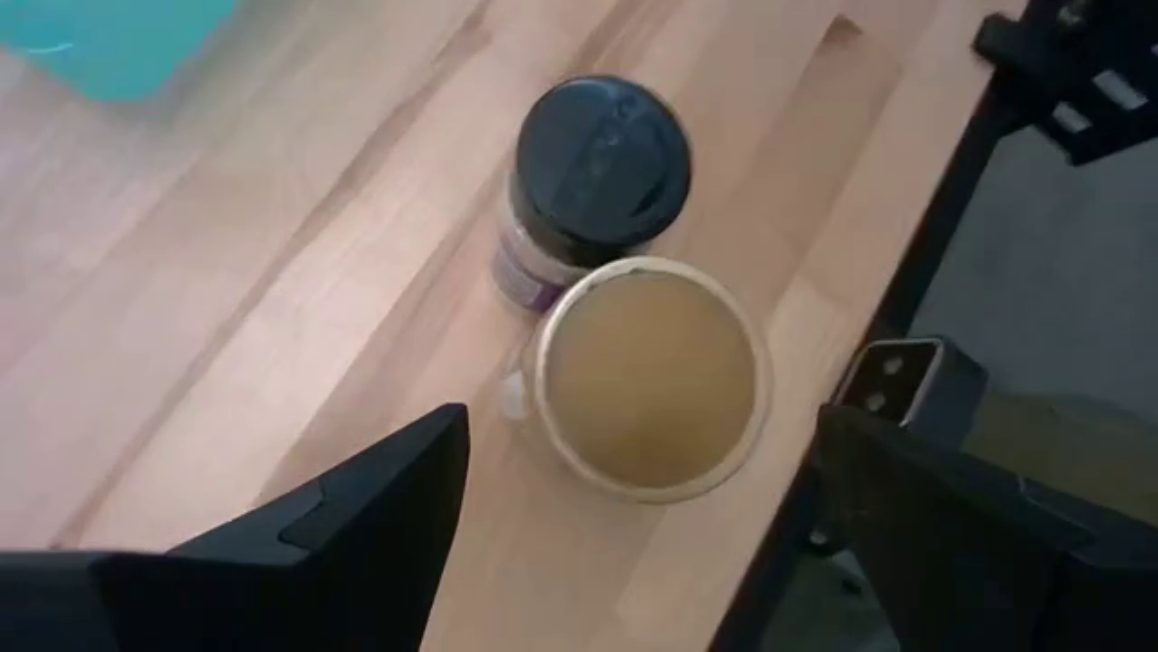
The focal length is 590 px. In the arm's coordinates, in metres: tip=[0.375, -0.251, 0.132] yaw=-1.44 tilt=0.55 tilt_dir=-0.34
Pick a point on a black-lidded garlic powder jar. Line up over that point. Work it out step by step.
Black-lidded garlic powder jar: pixel (597, 172)
Spot straight below the gripper: (595, 430)
Offset right in the image ≈ 0.000 m
Offset up in the image ≈ 0.062 m
Image right, in the arm's axes = (cos(yaw), sin(yaw)) = (cos(-1.44), sin(-1.44)) = (0.130, -0.991)
Image up, in the arm's axes = (-sin(yaw), cos(yaw)) = (0.991, 0.130)
Move = offset right * image right + offset up * image up = 0.000 * (0.130, -0.991) + 0.062 * (0.991, 0.130) = (0.061, 0.008) m
Goal = tip + move = (0.375, -0.251) + (0.061, 0.008) = (0.436, -0.243) m
Distance to move = sqrt(0.061^2 + 0.008^2) = 0.062 m
Lined up already (within 0.02 m)? 0.062 >= 0.02, so no
